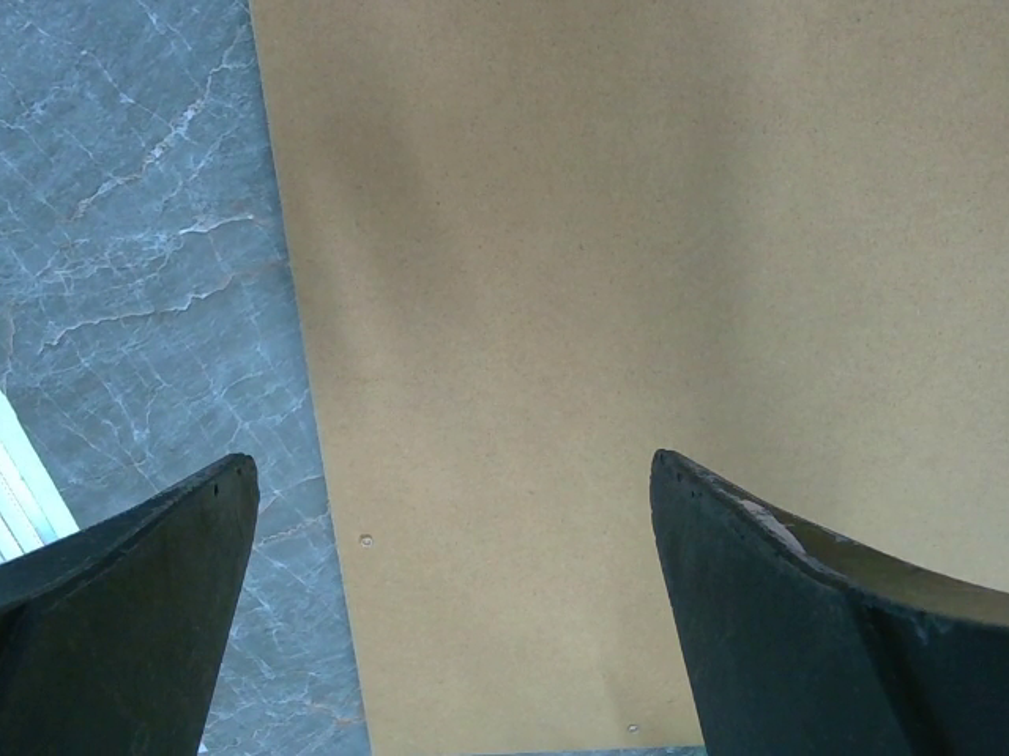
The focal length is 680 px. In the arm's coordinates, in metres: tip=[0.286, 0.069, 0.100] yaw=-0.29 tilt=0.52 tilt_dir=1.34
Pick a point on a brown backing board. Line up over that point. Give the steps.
Brown backing board: at (726, 237)
Where the gripper would land: (460, 343)
Offset right in the picture ≈ 0.085 m
Offset up in the picture ≈ 0.036 m
Picture right, in the arm's axes = (cos(yaw), sin(yaw)) = (cos(-0.29), sin(-0.29)) = (0.958, -0.286)
Picture up, in the arm's axes = (-sin(yaw), cos(yaw)) = (0.286, 0.958)
Move = offset right × picture right + offset up × picture up = 0.085 × (0.958, -0.286) + 0.036 × (0.286, 0.958) = (0.092, 0.010) m
Target = tip + move = (0.286, 0.069) + (0.092, 0.010) = (0.378, 0.079) m
Length of the move = √(0.092² + 0.010²) = 0.093 m
Lined up before the move (within 0.02 m)? 0.093 ≥ 0.02, so no
